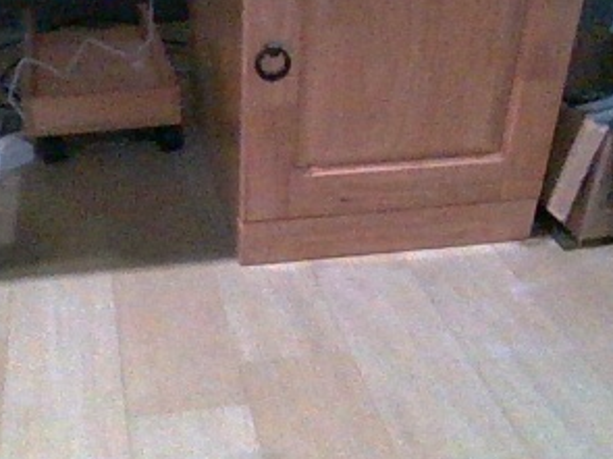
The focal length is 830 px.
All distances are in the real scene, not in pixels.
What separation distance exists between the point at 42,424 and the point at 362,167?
1.545 ft

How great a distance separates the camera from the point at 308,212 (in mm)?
1021

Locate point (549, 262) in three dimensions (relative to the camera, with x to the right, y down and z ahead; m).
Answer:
(0.309, 0.043, 1.100)

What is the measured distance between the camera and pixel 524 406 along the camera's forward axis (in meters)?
0.894

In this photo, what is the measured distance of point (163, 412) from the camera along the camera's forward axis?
854 millimetres

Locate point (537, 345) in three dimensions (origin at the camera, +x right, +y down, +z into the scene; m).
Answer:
(0.259, 0.132, 0.972)

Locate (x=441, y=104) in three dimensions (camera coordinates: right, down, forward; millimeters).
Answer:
(156, -147, 993)

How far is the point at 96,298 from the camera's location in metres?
1.003

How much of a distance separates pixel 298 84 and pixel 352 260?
25.9 cm

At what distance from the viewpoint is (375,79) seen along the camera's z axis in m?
0.956

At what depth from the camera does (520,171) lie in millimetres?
1066

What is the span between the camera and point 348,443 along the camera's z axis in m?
0.835

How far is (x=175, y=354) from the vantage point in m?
0.930

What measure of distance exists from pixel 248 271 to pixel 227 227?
108 mm

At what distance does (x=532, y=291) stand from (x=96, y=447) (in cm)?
55.9

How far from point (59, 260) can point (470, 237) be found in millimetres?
538

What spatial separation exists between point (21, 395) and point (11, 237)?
309mm

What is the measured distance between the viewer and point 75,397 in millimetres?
863
